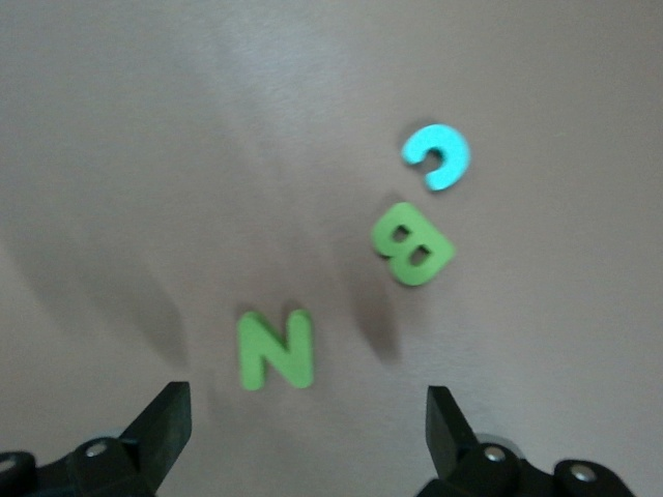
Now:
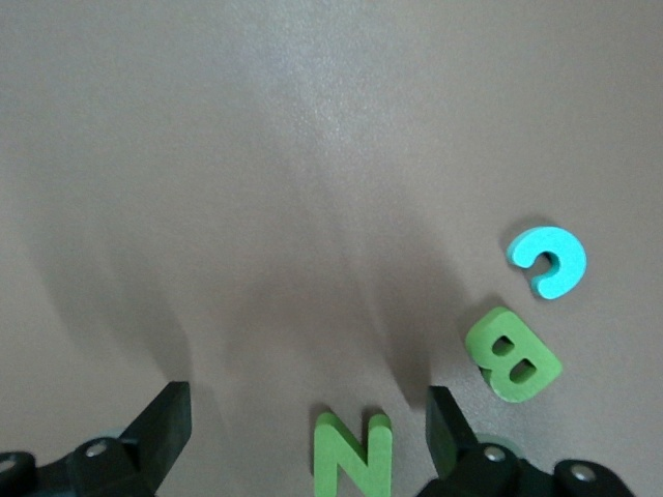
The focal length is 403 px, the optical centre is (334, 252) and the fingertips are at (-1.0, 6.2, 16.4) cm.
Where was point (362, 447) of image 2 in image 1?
[284, 337]
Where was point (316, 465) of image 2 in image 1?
[242, 357]
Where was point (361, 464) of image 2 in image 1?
[283, 353]
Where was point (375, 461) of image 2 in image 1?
[296, 348]
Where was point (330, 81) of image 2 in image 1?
out of view
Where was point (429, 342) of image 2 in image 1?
[339, 239]
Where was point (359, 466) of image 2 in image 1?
[282, 355]
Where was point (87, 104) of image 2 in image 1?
out of view
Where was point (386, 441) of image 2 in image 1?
[305, 330]
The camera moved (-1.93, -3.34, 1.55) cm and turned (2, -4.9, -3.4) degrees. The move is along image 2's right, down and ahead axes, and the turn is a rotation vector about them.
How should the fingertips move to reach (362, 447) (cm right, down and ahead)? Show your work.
Match in image 1: (284, 337)
Lens distortion: small
Corrected for the turn = (284, 337) rotated by (-2, 4.9, 3.4) degrees = (313, 349)
Shift in y = 349 - 447 = -98 px
Pixels from centre = 349 - 252 = 97 px
Depth = (focal length * move down - pixels from centre * move ahead) / shift = (403 * (-3.34) - 97 * 1.55) / (-98) = (-1346.02 - 150.35) / (-98) = -1496.37 / (-98) = 15.3 cm
Right of the camera = (x - centre x) * depth / focal length = (362 - 334) * 15.3 / 403 = 1.1 cm
Down from the camera = (y - centre y) * depth / focal length = (447 - 252) * 15.3 / 403 = 7.4 cm
From the fingertips = (right, down, depth) - fingertips = (1.1, 7.4, 15.3) - (-1.0, 6.2, 16.4) = (2.1, 1.2, -1.1) cm
Would the fingertips close on that exact spot? maybe
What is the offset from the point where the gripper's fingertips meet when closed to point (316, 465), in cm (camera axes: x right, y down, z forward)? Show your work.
Match in image 1: (242, 357)
Lens distortion: small
Corrected for the turn = (242, 357) rotated by (-2, 4.9, 3.4) degrees = (271, 366)
Shift in y = 366 - 465 = -99 px
Pixels from centre = 366 - 252 = 114 px
Depth = (focal length * move down - pixels from centre * move ahead) / shift = (403 * (-3.34) - 114 * 1.55) / (-99) = (-1346.02 - 176.7) / (-99) = -1522.72 / (-99) = 15.4 cm
Right of the camera = (x - centre x) * depth / focal length = (316 - 334) * 15.4 / 403 = -0.7 cm
Down from the camera = (y - centre y) * depth / focal length = (465 - 252) * 15.4 / 403 = 8.1 cm
From the fingertips = (right, down, depth) - fingertips = (-0.7, 8.1, 15.4) - (-1.0, 6.2, 16.4) = (0.3, 1.9, -1.0) cm
Would the fingertips close on that exact spot? no
